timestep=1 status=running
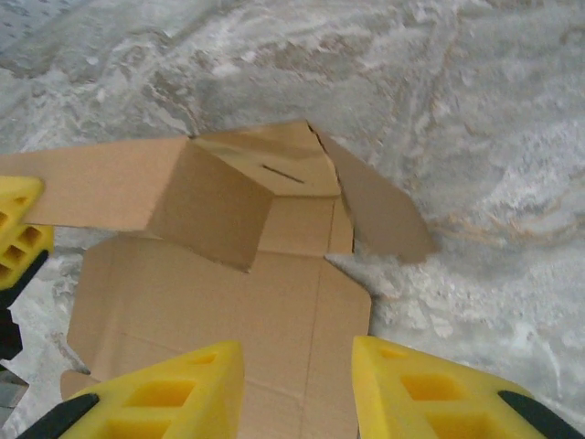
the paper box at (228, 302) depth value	13 inches.
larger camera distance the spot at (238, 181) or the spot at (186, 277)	The spot at (186, 277).
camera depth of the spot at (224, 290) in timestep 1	13 inches.
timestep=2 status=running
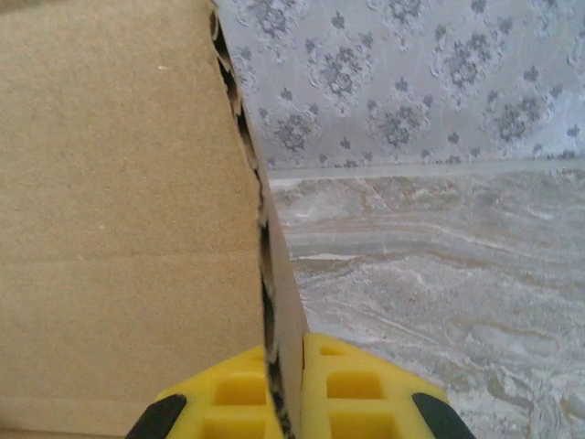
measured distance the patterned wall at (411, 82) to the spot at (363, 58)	2 inches.
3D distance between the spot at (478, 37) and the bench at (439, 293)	9 inches.
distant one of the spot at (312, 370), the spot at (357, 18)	The spot at (357, 18).
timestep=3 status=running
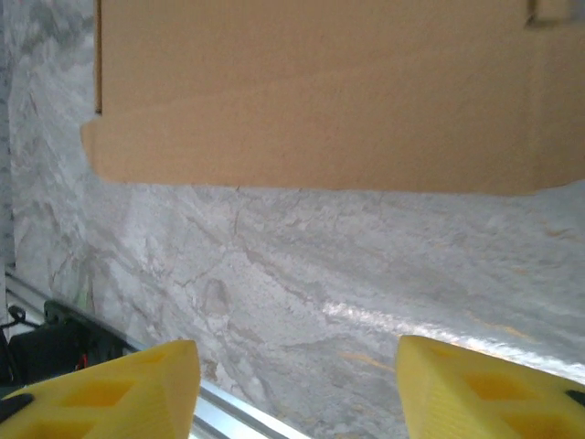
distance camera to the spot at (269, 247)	10 inches.
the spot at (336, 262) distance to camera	8 inches.
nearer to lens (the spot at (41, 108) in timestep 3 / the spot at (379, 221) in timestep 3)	The spot at (379, 221) in timestep 3.
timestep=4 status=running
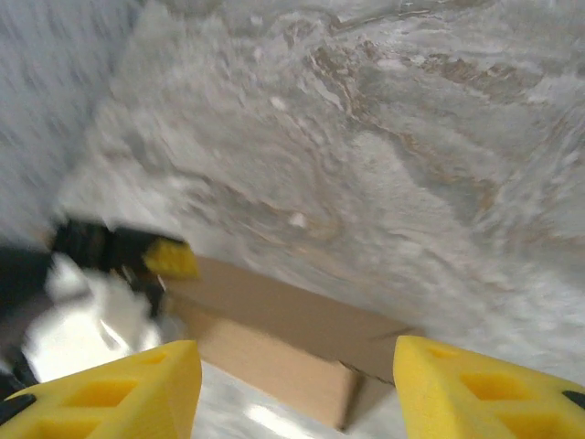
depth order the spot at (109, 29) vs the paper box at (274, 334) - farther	The spot at (109, 29).
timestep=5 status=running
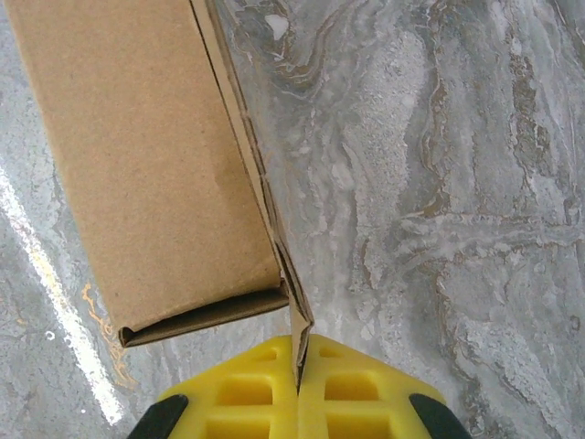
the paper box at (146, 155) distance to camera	4 inches.
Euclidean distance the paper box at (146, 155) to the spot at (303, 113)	8 inches.
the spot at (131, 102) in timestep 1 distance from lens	18 inches.
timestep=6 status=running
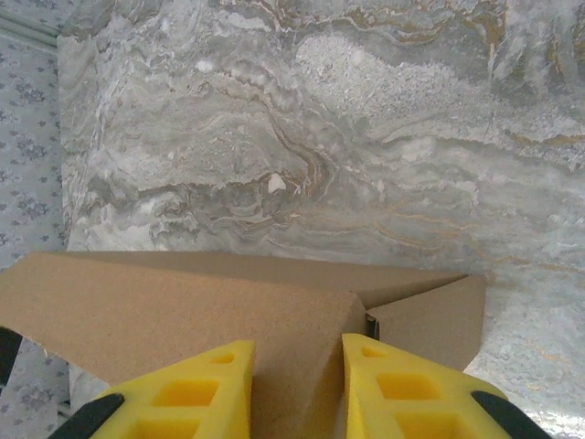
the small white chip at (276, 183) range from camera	13 inches.
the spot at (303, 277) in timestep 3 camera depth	9 inches.
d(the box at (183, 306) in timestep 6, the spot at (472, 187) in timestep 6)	8 inches.
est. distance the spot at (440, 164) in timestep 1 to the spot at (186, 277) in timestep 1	10 inches.
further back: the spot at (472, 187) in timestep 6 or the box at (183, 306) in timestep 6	The spot at (472, 187) in timestep 6.
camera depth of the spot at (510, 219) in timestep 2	12 inches.
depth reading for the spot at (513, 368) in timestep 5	12 inches.
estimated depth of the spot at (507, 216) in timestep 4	13 inches.
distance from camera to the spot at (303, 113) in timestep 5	11 inches.
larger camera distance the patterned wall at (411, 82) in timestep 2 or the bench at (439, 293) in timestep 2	The patterned wall.
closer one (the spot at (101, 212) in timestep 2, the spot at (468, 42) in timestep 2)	The spot at (101, 212) in timestep 2.
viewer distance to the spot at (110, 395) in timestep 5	9 inches.
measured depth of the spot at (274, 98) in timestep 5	11 inches.
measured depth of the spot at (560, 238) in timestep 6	8 inches.
